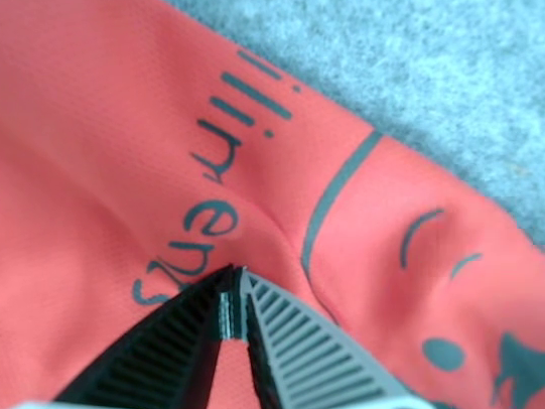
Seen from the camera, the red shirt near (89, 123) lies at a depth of 112 mm.
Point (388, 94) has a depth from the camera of 120 mm.
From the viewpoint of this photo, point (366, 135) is 117 mm away.
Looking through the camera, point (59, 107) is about 111 mm away.
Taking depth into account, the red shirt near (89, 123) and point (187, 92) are 26 mm apart.
